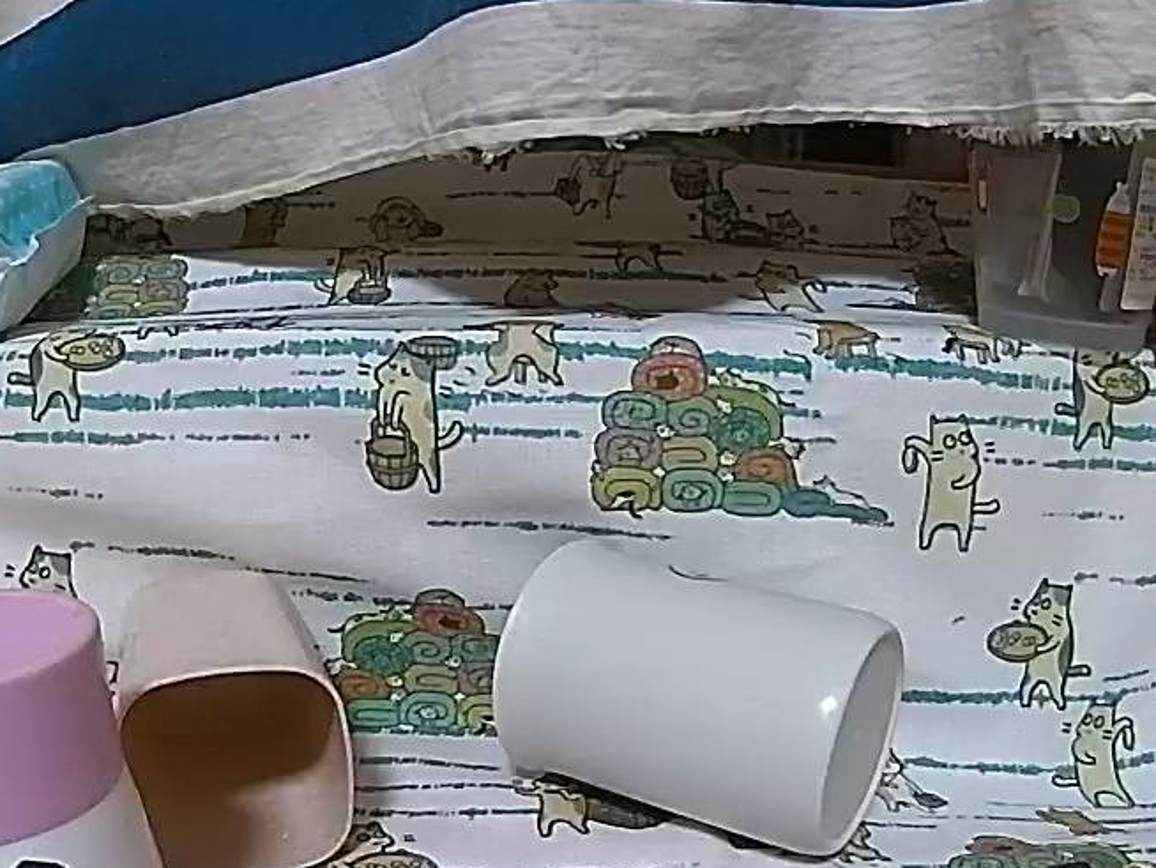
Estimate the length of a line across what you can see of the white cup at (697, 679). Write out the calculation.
Real size ≈ 7.3 cm
Opposite edges: (662, 808), (725, 582)
Size in the image = √((725 − 662)² + (808 − 582)²) = 235 px
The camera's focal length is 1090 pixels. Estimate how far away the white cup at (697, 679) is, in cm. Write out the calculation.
Depth = focal length × real size ÷ size in the image = 1090 × 7.3 ÷ 235 = 33.9 cm
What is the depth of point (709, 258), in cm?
47.5
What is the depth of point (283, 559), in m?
0.384
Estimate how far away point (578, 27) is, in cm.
31.4
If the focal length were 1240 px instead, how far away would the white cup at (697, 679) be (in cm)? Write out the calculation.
Depth = focal length × real size ÷ size in the image = 1240 × 7.3 ÷ 235 = 38.5 cm
